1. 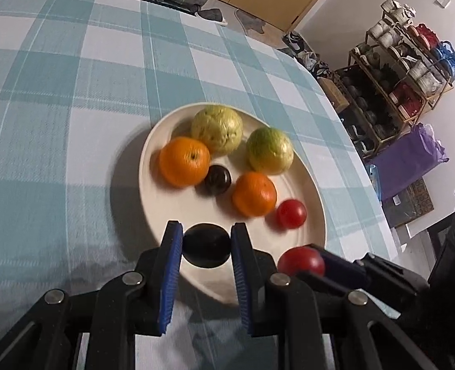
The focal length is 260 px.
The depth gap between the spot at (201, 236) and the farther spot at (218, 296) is 5.2 centimeters.
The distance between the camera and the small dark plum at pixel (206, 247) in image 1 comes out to 12.7 centimeters.
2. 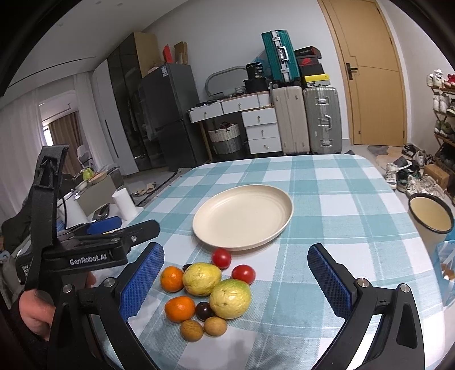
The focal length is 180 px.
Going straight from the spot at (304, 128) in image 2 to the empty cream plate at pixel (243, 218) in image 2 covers 155.9 centimeters.
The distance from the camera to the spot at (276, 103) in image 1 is 42.7 centimeters.
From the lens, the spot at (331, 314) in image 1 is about 7.1 centimeters away.
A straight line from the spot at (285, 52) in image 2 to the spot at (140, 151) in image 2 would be 259.2 centimeters long.
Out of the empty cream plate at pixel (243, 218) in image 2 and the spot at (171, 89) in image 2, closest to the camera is the empty cream plate at pixel (243, 218) in image 2.
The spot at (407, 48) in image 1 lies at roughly 135.7 centimeters from the camera.
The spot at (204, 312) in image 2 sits 17.7 centimeters from the camera.
